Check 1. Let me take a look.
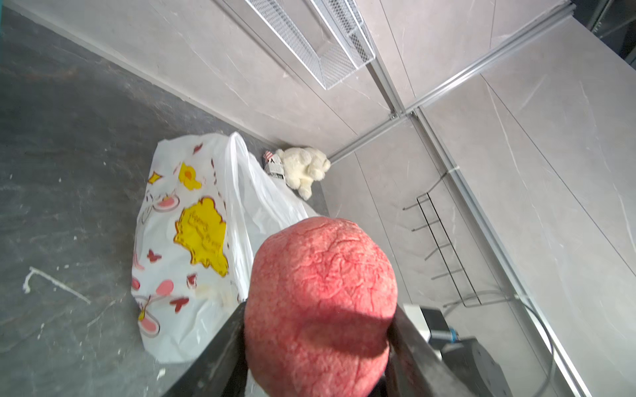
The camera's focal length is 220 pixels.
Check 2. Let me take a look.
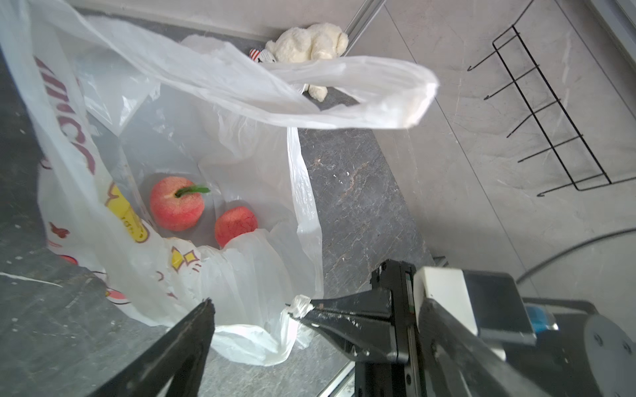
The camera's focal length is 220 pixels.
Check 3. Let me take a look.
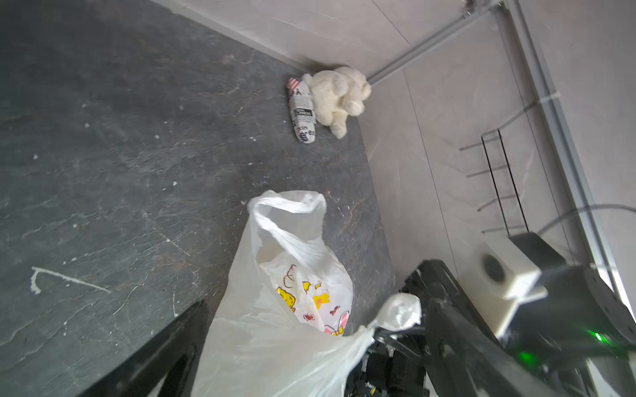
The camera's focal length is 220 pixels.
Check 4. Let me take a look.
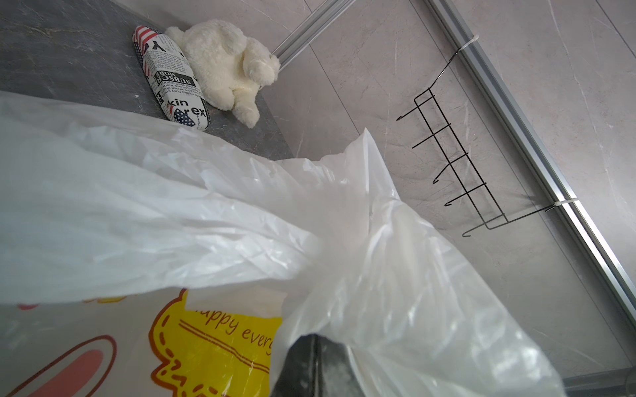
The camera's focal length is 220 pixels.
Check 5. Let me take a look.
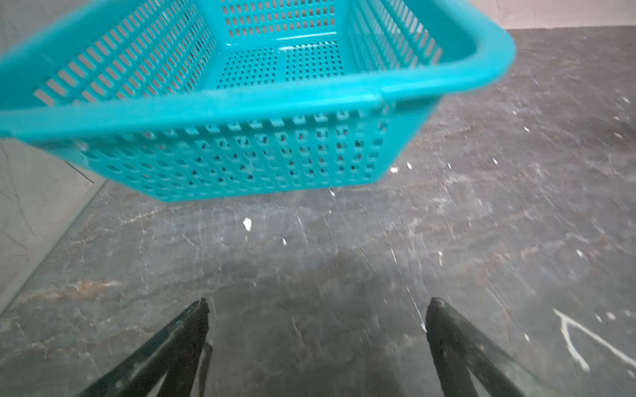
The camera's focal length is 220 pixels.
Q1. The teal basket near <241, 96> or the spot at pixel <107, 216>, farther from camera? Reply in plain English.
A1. The spot at pixel <107, 216> is deeper.

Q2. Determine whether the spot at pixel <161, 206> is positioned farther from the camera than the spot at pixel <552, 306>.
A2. yes

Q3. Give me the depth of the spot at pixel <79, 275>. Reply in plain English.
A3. Around 16.1 centimetres.

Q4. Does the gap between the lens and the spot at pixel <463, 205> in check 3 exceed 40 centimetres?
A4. yes

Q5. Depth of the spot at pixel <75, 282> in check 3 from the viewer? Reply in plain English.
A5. Maybe 24.4 centimetres.

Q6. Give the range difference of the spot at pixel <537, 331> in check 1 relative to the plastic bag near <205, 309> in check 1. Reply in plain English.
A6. My estimate is 29.7 centimetres.

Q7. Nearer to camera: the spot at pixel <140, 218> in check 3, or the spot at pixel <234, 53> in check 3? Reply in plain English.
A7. The spot at pixel <140, 218> in check 3 is closer to the camera.

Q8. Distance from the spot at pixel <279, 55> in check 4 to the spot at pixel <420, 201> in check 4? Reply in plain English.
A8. The distance is about 54.5 centimetres.

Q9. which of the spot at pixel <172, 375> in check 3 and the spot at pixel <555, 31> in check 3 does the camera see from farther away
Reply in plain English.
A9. The spot at pixel <555, 31> in check 3.

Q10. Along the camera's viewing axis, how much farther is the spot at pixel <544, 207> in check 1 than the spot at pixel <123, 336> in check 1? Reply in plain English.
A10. That's about 32.3 centimetres.

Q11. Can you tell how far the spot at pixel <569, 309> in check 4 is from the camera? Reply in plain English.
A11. About 49.6 centimetres.

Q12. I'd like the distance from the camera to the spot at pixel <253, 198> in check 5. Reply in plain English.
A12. Maybe 18.9 centimetres.

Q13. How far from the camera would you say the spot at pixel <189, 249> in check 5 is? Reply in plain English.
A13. Depth: 16.5 centimetres.

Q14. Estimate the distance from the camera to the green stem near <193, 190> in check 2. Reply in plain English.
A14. 29.9 centimetres or so.

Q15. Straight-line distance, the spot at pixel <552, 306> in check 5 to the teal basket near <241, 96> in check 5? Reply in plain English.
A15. I'd say 19.6 centimetres.

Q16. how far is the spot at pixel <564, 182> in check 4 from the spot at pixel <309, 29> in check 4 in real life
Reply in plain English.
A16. Approximately 67.2 centimetres.

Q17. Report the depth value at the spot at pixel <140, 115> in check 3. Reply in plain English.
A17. Roughly 32.3 centimetres from the viewpoint.

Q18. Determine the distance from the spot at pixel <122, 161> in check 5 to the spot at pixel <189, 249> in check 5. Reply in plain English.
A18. Looks like 7.0 centimetres.

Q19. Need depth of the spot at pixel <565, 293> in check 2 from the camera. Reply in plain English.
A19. About 50.8 centimetres.

